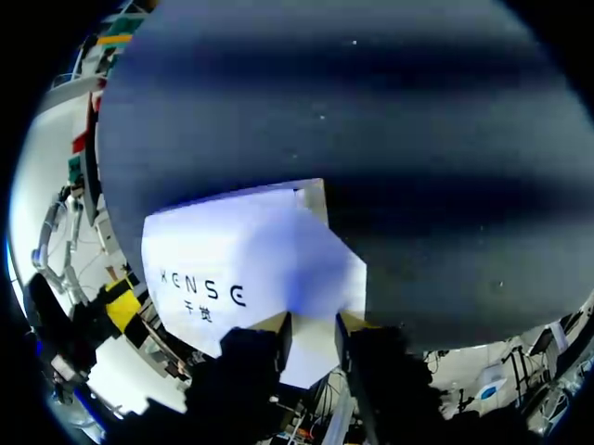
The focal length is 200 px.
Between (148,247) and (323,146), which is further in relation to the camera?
(148,247)

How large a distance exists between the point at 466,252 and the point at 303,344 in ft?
0.43

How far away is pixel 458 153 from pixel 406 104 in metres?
0.04

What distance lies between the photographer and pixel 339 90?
0.10 m

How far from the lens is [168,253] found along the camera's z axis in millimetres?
143

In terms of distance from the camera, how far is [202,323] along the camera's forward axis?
0.462 feet

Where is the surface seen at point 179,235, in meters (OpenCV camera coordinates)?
(-0.108, -0.002, 0.135)

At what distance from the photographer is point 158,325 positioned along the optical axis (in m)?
1.52

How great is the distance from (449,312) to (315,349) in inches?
5.02

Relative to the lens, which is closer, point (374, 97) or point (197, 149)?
point (374, 97)

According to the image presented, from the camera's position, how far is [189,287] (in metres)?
0.14

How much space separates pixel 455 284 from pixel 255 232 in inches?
6.15

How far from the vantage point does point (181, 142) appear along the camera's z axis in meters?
0.15

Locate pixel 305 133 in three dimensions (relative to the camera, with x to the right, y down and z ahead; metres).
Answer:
(-0.003, -0.070, 0.117)

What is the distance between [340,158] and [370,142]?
23mm

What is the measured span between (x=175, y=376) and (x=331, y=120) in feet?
11.40

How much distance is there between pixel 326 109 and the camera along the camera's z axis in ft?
0.35

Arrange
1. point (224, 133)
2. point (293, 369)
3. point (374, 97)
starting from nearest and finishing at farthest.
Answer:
point (374, 97)
point (293, 369)
point (224, 133)

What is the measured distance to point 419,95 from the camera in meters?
0.08

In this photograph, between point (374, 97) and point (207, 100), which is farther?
point (207, 100)

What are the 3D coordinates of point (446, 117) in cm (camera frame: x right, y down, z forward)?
(8.5, -7.4, 8.1)

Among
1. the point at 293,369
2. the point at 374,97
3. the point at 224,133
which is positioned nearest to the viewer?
the point at 374,97

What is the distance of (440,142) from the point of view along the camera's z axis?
9.0cm
